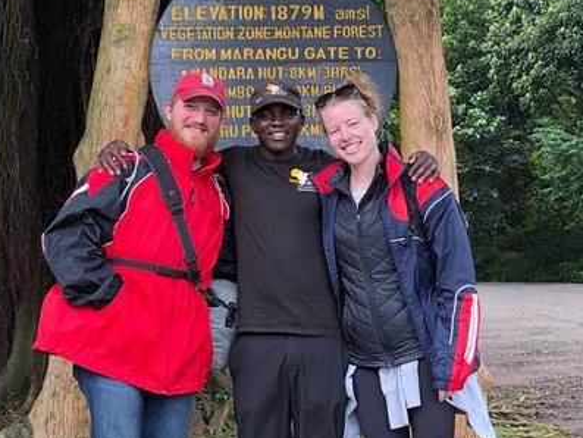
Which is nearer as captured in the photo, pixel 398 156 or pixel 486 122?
pixel 398 156

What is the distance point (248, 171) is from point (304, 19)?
993mm

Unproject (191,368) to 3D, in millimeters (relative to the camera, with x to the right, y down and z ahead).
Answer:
(-326, 486, 2943)

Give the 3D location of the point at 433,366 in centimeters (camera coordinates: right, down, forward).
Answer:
(45, 46, 286)

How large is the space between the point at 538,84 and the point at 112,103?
19561 mm

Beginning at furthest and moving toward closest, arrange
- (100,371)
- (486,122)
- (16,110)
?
(486,122)
(16,110)
(100,371)

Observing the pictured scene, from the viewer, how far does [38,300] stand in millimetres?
5611

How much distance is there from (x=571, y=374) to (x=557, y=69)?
14004 mm

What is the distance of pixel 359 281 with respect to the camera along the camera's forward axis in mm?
2948

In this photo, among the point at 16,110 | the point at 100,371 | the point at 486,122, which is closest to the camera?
the point at 100,371

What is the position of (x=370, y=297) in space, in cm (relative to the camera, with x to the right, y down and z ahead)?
(26, 25, 293)

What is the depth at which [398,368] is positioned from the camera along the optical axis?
2.93m

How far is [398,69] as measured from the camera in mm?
3840

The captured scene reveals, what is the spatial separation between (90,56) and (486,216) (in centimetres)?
2274

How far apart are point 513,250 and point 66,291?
26.9m

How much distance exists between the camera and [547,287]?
2276cm

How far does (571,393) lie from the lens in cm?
812

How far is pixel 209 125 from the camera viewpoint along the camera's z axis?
308 cm

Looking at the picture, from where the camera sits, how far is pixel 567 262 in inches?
1031

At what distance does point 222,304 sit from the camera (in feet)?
10.2

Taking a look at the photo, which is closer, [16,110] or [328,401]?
[328,401]

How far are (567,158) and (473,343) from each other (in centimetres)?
2071

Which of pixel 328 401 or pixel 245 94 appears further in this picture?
pixel 245 94
